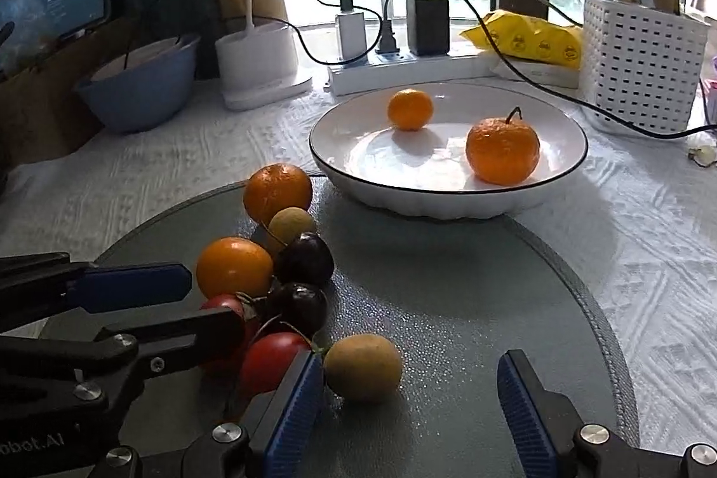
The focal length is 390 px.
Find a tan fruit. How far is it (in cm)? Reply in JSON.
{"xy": [364, 367], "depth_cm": 12.5}
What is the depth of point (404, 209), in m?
0.192
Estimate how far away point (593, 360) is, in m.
0.144
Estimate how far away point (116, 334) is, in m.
0.091
